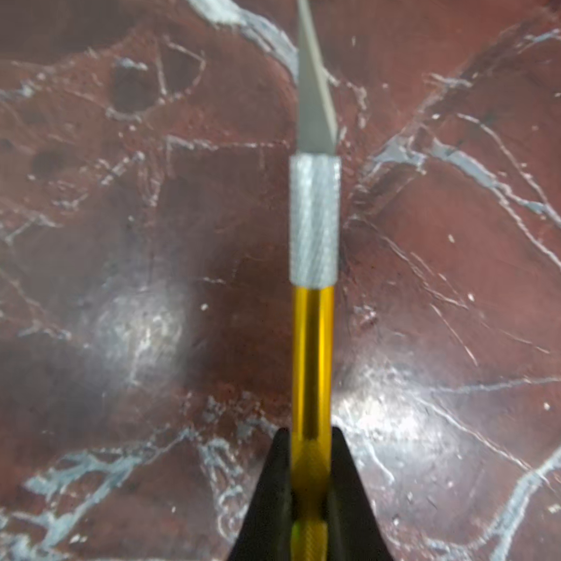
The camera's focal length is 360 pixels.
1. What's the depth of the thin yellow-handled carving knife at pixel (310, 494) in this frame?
7cm
